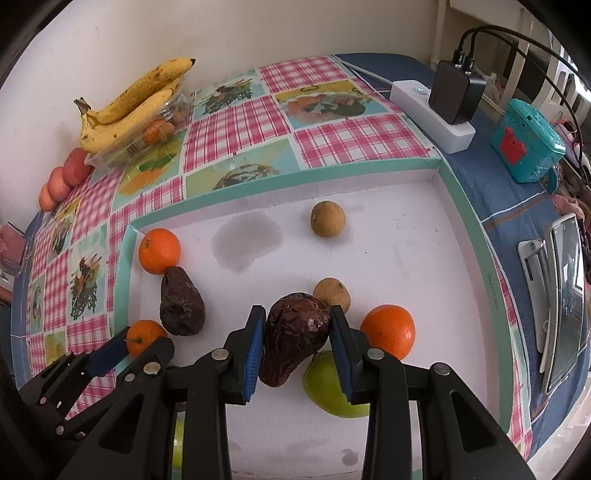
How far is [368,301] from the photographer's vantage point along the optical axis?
0.486ft

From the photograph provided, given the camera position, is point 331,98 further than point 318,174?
Yes

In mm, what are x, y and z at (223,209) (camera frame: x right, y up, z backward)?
(-60, 38, -184)

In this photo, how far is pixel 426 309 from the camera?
0.139 meters

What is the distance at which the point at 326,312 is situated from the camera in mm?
108

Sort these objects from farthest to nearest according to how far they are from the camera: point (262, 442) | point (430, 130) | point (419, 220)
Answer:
point (430, 130), point (419, 220), point (262, 442)

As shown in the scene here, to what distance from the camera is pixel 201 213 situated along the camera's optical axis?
0.605 ft

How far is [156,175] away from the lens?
0.227 metres

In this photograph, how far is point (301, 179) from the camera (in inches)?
6.58

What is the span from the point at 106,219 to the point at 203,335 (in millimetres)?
219

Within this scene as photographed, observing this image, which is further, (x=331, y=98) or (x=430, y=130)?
(x=331, y=98)

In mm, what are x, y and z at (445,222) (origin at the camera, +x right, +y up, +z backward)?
(128, 27, -160)

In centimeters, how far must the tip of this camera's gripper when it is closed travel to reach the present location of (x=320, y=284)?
2.6

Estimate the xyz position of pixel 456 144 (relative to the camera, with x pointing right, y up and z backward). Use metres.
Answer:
(0.175, 0.118, -0.177)

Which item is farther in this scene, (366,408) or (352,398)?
(366,408)

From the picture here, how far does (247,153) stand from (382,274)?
0.556 feet

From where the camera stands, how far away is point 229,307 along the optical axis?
16.0cm

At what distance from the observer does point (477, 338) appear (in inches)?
4.81

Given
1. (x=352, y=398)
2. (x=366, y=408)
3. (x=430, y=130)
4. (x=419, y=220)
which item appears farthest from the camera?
(x=430, y=130)

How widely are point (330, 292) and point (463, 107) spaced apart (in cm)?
22.5

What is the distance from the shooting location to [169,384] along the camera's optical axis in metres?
0.063

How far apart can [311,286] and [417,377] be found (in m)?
0.100

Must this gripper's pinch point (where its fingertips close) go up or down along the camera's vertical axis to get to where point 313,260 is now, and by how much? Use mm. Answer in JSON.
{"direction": "up", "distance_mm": 32}

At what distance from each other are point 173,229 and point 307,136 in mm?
160

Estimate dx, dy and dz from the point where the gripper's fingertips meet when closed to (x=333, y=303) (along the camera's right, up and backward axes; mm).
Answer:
(22, 7, -2)

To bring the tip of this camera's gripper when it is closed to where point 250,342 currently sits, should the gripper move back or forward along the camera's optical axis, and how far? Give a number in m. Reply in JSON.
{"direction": "back", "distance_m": 0.044}

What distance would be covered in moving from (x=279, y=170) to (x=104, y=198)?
0.881 feet
